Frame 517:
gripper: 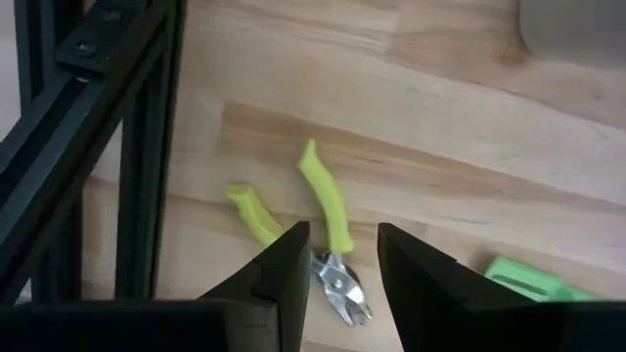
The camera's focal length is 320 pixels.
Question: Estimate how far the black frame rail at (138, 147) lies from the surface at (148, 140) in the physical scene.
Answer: 9 millimeters

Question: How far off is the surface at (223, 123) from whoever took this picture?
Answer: 197 millimeters

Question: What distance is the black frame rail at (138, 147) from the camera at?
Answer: 185 millimeters

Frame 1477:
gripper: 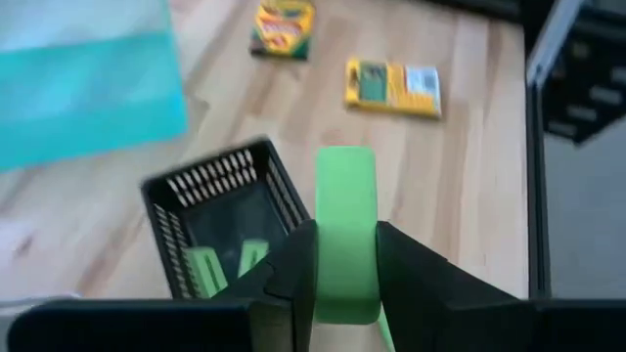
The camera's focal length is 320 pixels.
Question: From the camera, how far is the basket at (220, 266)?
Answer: 272 millimeters

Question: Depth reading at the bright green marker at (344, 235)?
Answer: 100 millimeters

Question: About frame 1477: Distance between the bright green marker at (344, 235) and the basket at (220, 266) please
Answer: 203 millimeters

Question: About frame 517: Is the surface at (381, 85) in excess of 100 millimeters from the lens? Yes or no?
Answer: yes

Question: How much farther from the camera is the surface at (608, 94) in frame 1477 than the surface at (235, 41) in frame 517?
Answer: 310 millimeters

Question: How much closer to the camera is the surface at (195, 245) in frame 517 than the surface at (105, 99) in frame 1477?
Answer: 119 millimeters

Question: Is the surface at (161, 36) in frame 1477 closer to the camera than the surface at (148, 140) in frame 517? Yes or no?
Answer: no

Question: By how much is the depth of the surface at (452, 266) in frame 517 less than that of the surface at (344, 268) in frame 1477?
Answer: 23 millimeters

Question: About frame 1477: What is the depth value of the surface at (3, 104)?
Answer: 335 millimeters

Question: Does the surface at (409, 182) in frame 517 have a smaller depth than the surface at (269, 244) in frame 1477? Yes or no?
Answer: yes

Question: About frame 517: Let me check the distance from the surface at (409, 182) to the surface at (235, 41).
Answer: 136 millimeters

